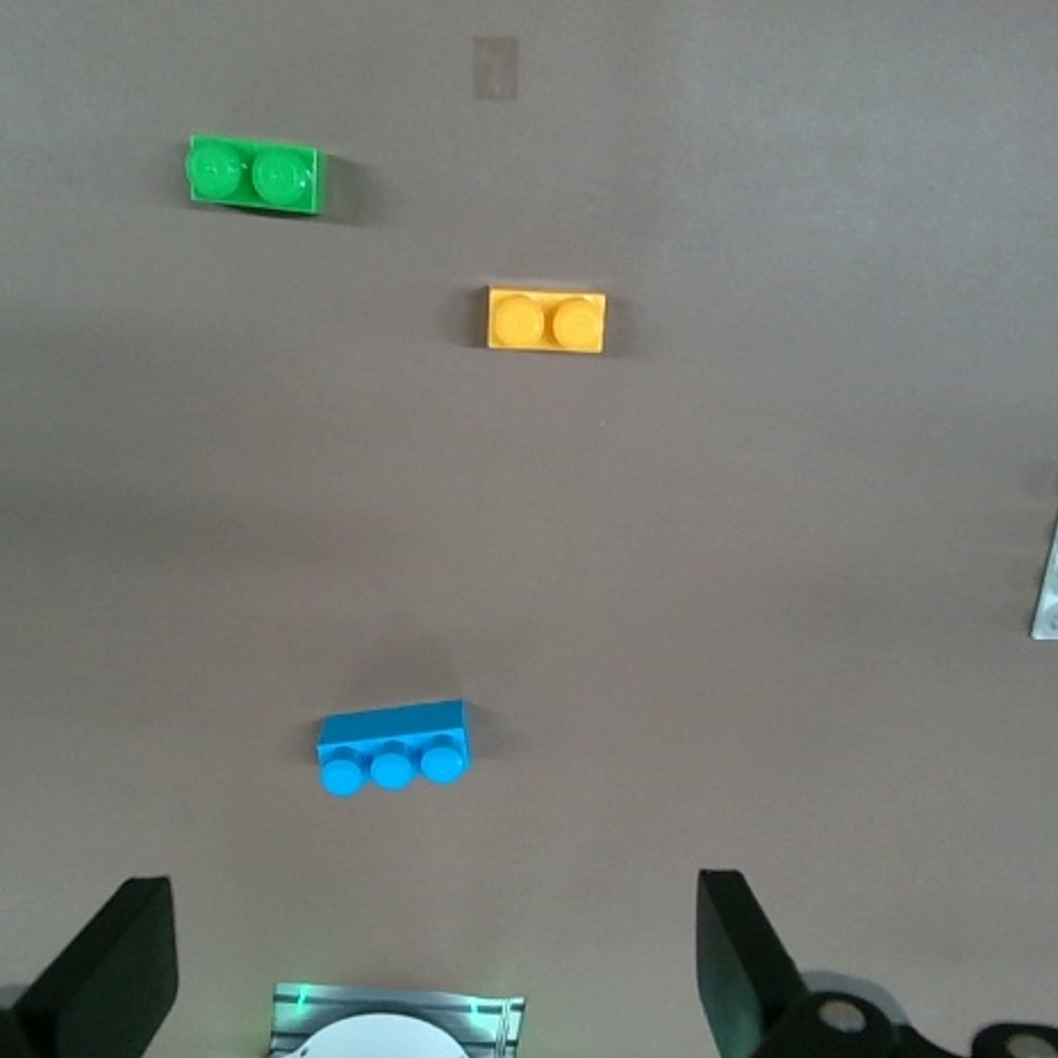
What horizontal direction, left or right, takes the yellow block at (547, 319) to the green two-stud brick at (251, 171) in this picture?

left

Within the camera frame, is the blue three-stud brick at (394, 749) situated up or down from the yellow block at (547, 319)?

down

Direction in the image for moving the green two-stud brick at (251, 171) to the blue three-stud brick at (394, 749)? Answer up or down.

down

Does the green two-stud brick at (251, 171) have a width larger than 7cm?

no

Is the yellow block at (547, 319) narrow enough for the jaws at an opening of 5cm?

yes

